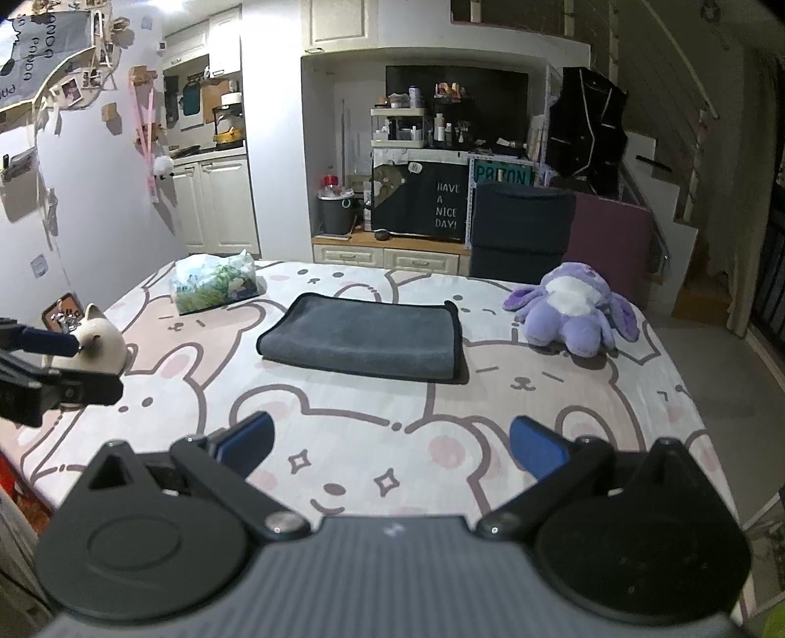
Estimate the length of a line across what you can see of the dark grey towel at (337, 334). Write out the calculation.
True span ~ 30.4 cm
Edges: (268, 330), (461, 342)
Span in pixels = sqrt((461 - 268)**2 + (342 - 330)**2) = 193 px
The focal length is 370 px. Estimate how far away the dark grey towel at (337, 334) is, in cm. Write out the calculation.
Depth = focal length * true span / span in pixels = 370 * 30.4 / 193 = 58.3 cm
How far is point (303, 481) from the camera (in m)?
0.368
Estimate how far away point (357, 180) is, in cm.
251.8
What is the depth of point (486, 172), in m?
1.939
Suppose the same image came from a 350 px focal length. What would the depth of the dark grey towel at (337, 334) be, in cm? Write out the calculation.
Depth = focal length * true span / span in pixels = 350 * 30.4 / 193 = 55.1 cm
